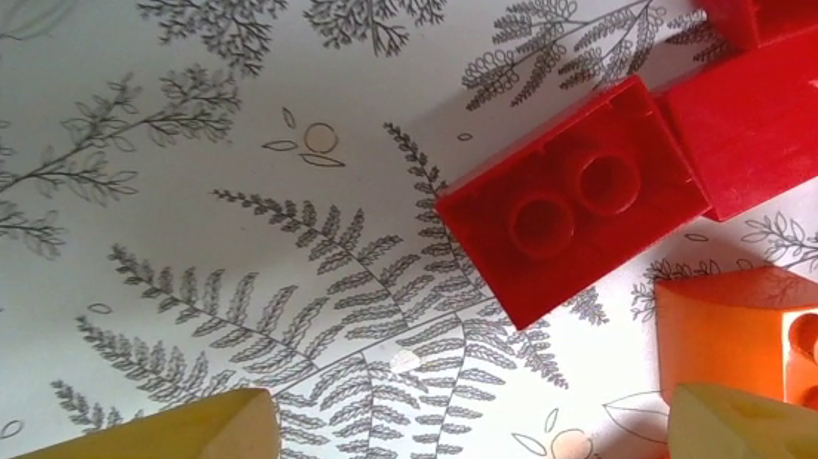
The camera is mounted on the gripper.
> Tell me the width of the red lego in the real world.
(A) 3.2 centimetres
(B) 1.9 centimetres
A
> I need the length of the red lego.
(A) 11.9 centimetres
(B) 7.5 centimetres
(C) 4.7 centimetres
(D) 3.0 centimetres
C
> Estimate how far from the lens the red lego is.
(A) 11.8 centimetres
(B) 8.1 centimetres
A
